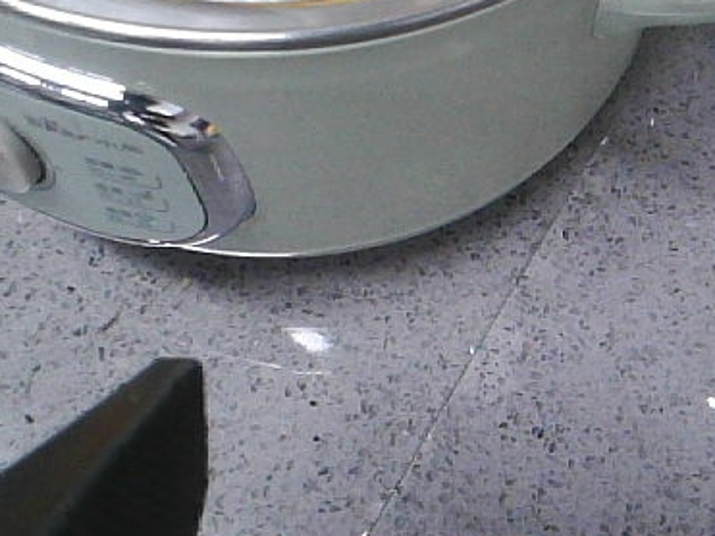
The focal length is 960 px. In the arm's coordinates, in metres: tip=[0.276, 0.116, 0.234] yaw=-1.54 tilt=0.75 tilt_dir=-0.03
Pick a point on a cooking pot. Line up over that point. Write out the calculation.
Cooking pot: at (218, 78)
Spot straight below the gripper: (438, 514)
Gap right in the image ≈ -0.052 m
Gap up in the image ≈ 0.079 m
Image right, in the arm's axes = (cos(yaw), sin(yaw)) = (cos(-1.54), sin(-1.54)) = (0.031, -1.000)
Image up, in the arm's axes = (-sin(yaw), cos(yaw)) = (1.000, 0.031)
Move = gap right × image right + gap up × image up = -0.052 × (0.031, -1.000) + 0.079 × (1.000, 0.031) = (0.077, 0.054) m
Goal = tip + move = (0.276, 0.116) + (0.077, 0.054) = (0.353, 0.170) m
Distance to move = √(0.077² + 0.054²) = 0.094 m
Lined up before the move (within 0.02 m)? 0.094 ≥ 0.02, so no
